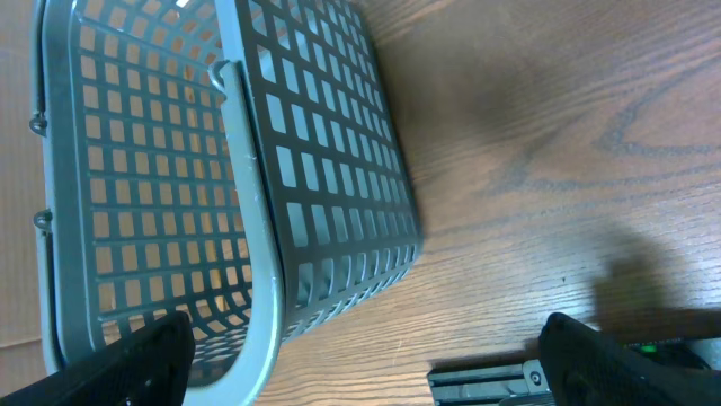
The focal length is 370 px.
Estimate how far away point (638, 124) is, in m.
0.314
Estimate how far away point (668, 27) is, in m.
0.305
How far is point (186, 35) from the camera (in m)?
0.414
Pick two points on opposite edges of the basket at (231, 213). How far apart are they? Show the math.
Real span ≈ 31.1 cm
Edge pixels: (49, 201), (412, 201)
Span in pixels = 412 - 49 = 363 px
